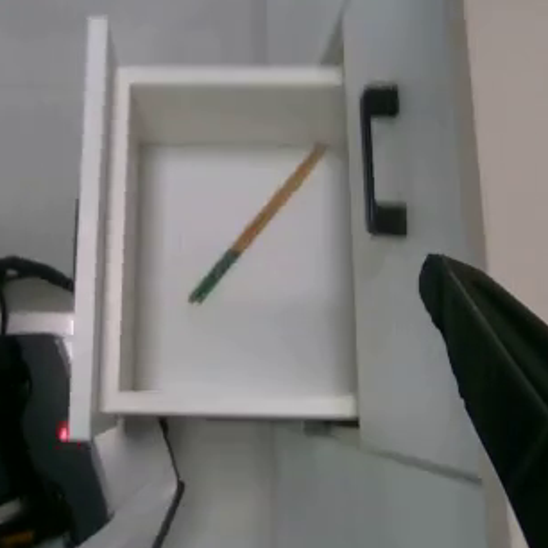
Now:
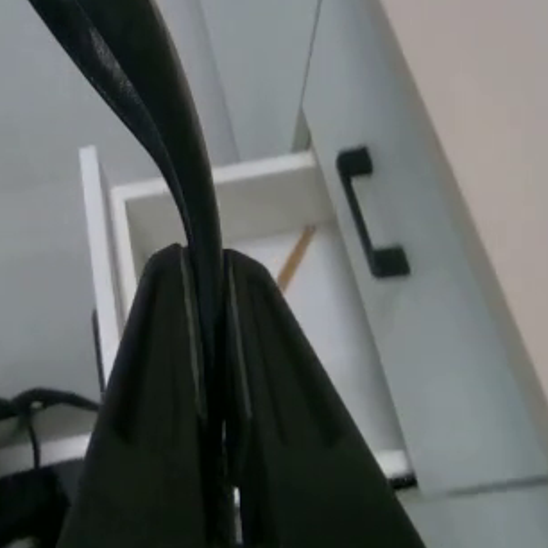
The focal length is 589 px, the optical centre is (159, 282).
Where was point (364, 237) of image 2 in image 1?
[369, 182]
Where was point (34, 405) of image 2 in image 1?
[9, 273]
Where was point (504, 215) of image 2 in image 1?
[519, 207]
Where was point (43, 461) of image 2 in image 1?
[10, 330]
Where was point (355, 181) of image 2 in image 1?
[375, 122]
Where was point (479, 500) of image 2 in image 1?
[410, 470]
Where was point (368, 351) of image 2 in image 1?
[346, 287]
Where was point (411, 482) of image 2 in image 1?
[353, 423]
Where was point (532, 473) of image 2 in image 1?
[467, 470]
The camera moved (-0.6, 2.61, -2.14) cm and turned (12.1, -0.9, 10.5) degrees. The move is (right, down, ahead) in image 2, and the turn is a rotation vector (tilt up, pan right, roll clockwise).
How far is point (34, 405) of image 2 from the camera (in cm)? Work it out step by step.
In image 1: (9, 273)
Lens distortion: small
With the camera's turn undone = (9, 273) rotated by (-12.1, 0.9, -10.5) degrees = (28, 426)
Shift in y = 426 - 405 = 21 px
Pixels from centre = 426 - 282 = 144 px
Depth = (focal length * move down - pixels from centre * move ahead) / shift = (589 * 2.61 - 144 * (-2.14)) / 21 = (1537.29 - (-308.16)) / 21 = 1845.45 / 21 = 87.9 cm
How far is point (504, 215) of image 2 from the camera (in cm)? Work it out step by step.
In image 1: (519, 207)
Lens distortion: small
With the camera's turn undone = (519, 207) rotated by (-12.1, 0.9, -10.5) degrees = (518, 266)
Shift in y = 266 - 215 = 51 px
Pixels from centre = 266 - 282 = -16 px
Depth = (focal length * move down - pixels from centre * move ahead) / shift = (589 * 2.61 - (-16) * (-2.14)) / 51 = (1537.29 - 34.24) / 51 = 1503.05 / 51 = 29.5 cm
